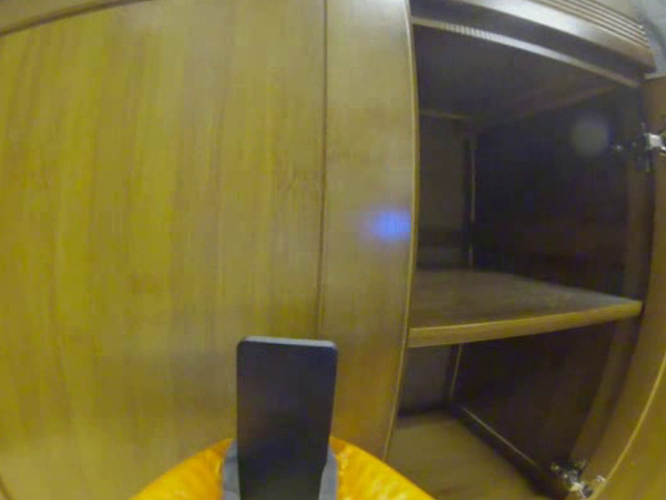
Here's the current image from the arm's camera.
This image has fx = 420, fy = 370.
Question: How far is pixel 557,38 beyond pixel 75,123 as seen from the camera? Reply in plain English.
Answer: Behind pixel 75,123, at a greater camera distance, sits pixel 557,38, by 8.6 centimetres.

Question: How far away does pixel 418,7 sit from the point where this was shot? Reply in plain English.
Answer: From the lens, pixel 418,7 is about 24.4 centimetres away.

Question: How far away does pixel 339,313 sit from the point where this was shot? Reply in plain English.
Answer: The image puts pixel 339,313 at a depth of 18.2 centimetres.

Question: Looking at this photo, what's the depth of pixel 117,9? Reply in plain English.
Answer: As far as I can tell, pixel 117,9 is 17.5 centimetres from the camera.

Question: Judge whether pixel 143,276 lies more than 10 centimetres away from the camera. (yes/no)
Answer: yes

Question: Give the 3D distance separating pixel 339,313 and pixel 246,293. Reply in plain English.
Answer: Pixel 339,313 and pixel 246,293 sit about 4.4 centimetres from each other.

Question: In this picture, how far from the camera is pixel 246,293? Reply in plain English.
Answer: The depth of pixel 246,293 is 18.8 centimetres.

